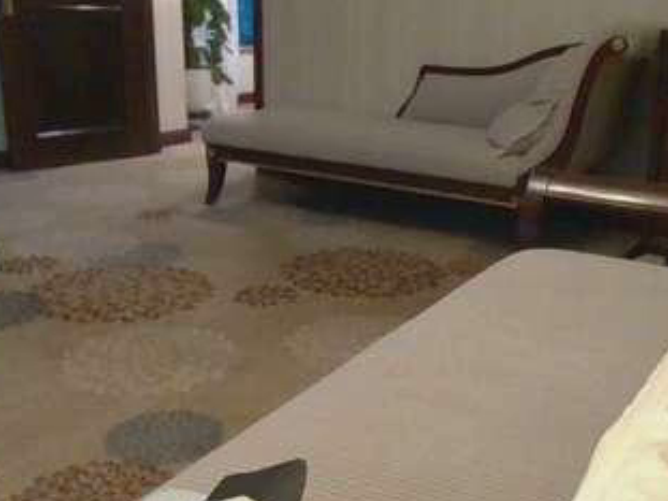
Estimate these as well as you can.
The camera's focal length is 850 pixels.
Can you tell how far point (263,381) is from the camera? Give it in metres. Round it.
2.1
Which of point (284,84) and point (520,102) is at the front, depth-wise?
point (520,102)
What's the range from the camera to point (215,59)? Give it in metres. Round it.
5.6
In this picture, how far from the camera is point (634,74)? Give it in metres. Round it.
3.0
What depth would a depth sensor at the camera report for point (645,87)? Give it in metres. Round it.
3.1
Measure how far point (215,59) and point (645,87) are from each other. Give it in metres. Round it.
3.2
